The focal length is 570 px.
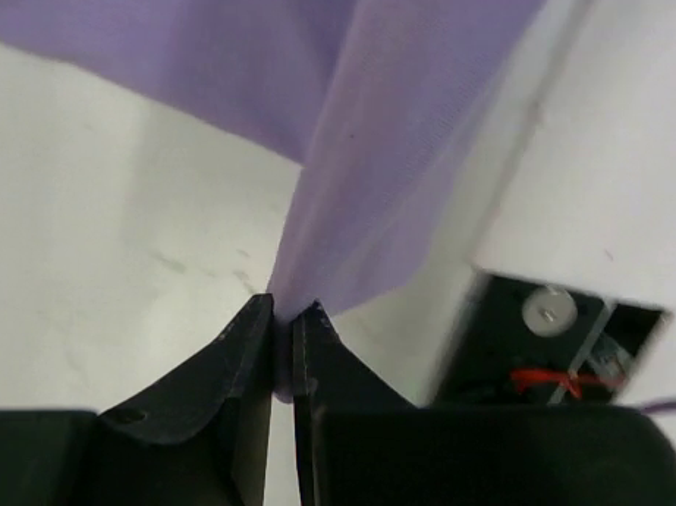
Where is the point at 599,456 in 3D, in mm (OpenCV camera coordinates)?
(15, 11, 33)

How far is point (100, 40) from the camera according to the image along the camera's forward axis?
0.811 ft

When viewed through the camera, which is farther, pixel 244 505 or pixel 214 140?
pixel 214 140

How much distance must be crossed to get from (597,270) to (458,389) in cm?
10.3

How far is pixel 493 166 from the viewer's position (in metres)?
0.29

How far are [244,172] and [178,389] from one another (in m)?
0.21

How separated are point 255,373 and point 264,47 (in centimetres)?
19.7

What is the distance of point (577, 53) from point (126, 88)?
0.684 feet

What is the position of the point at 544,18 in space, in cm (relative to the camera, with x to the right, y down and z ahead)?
(9.3, -10.6, 26.1)

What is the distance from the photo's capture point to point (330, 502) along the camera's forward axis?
32 millimetres

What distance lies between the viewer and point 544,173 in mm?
295

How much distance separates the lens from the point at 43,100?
25.7 centimetres

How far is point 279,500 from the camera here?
0.40 m

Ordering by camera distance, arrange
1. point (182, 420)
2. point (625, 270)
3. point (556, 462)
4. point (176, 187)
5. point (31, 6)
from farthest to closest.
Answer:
point (625, 270) → point (176, 187) → point (31, 6) → point (182, 420) → point (556, 462)

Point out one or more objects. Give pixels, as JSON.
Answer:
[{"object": "lavender t-shirt", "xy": [431, 65]}]

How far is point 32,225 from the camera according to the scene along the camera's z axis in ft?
0.94

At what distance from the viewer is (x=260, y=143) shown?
27.7 centimetres

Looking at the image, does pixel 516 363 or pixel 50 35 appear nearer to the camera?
pixel 50 35
